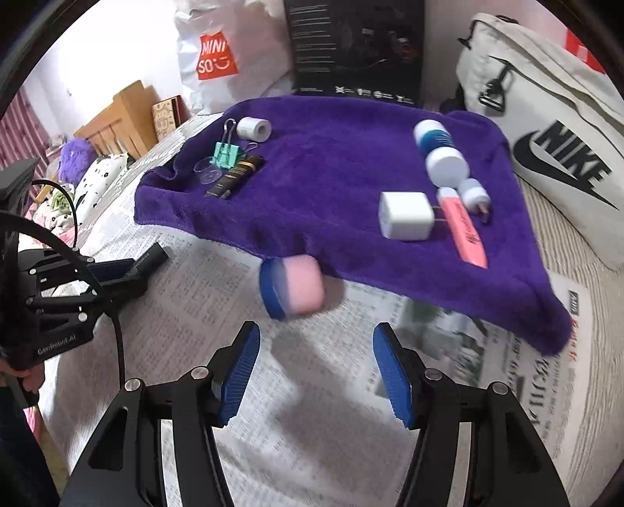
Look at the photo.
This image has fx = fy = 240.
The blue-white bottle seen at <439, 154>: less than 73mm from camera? no
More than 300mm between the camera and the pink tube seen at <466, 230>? no
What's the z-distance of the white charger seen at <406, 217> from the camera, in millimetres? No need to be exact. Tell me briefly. It's 135mm away.
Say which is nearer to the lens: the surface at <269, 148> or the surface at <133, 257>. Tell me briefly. The surface at <133, 257> is closer.
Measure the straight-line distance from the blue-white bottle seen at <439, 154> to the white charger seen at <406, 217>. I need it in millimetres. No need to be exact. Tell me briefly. Just about 77mm.
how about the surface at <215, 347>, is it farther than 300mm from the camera no
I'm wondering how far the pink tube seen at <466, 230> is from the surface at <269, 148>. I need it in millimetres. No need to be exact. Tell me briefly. 211mm or so.
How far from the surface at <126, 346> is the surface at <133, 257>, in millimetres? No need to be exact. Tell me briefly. Around 95mm, point to point.
